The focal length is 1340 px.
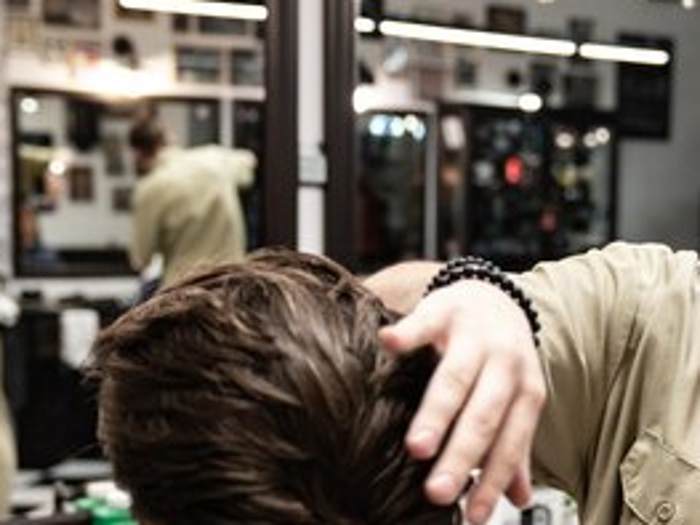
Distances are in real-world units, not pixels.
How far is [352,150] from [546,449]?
5.13 feet

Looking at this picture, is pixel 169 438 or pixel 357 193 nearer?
pixel 169 438

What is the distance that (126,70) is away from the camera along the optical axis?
3.08 m

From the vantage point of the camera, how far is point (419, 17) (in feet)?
10.00

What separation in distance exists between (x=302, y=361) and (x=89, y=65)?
2285mm

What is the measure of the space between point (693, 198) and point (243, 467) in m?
3.08

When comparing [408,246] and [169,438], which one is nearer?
[169,438]

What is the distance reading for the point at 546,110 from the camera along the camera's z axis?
11.6 ft

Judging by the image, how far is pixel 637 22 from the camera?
133 inches

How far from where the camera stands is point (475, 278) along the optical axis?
110 centimetres

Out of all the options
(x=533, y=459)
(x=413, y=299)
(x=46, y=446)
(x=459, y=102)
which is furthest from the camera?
(x=459, y=102)

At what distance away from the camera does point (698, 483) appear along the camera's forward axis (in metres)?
1.30

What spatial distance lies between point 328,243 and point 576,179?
3.60 feet

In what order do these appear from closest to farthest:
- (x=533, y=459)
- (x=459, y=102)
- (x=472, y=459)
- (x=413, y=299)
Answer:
(x=472, y=459) → (x=413, y=299) → (x=533, y=459) → (x=459, y=102)

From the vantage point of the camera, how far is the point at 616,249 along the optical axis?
57.4 inches

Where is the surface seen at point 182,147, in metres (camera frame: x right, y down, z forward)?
(-0.36, -0.24, 2.98)

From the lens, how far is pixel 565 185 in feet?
12.1

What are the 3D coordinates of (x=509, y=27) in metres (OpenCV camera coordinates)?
(0.38, -0.56, 3.23)

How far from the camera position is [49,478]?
275 centimetres

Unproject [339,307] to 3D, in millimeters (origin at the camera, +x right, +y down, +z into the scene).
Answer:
(-7, 34, 1014)

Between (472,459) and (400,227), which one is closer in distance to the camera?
(472,459)

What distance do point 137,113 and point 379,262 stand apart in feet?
2.05

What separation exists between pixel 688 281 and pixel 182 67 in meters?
1.72
